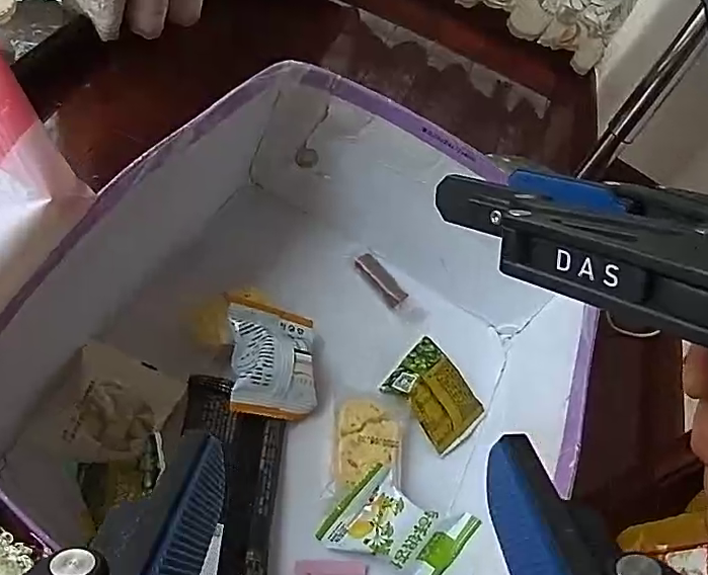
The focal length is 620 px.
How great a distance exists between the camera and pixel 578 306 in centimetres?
37.3

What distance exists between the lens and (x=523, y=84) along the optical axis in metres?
1.816

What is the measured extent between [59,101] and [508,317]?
3.458ft

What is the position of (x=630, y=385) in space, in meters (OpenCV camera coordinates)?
(0.560, 0.198, 1.170)

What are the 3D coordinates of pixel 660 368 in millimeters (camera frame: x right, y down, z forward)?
(644, 172, 1194)

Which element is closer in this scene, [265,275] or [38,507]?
[38,507]

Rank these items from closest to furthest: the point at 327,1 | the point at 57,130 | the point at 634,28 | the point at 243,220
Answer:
the point at 243,220 < the point at 57,130 < the point at 634,28 < the point at 327,1

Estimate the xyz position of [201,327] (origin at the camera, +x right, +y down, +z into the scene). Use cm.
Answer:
(-9.4, 2.5, 37.5)

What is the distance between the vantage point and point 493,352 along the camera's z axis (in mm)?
457

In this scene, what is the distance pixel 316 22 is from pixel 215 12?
1.018 ft

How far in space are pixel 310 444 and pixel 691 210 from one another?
25.3 cm

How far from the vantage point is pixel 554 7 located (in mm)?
1574

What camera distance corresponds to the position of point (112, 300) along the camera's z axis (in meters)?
0.351

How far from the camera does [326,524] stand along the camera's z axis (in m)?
0.332

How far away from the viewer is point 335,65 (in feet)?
5.225

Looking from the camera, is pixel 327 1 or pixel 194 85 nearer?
pixel 194 85

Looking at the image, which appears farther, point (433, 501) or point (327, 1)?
point (327, 1)

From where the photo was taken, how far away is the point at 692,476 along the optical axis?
978mm

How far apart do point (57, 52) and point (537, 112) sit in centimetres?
138.5

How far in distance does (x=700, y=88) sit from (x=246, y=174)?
1250mm

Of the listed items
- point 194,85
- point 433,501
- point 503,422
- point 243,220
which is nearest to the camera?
point 433,501

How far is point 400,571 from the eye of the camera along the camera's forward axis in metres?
0.328

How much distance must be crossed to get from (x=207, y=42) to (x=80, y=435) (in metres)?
1.327
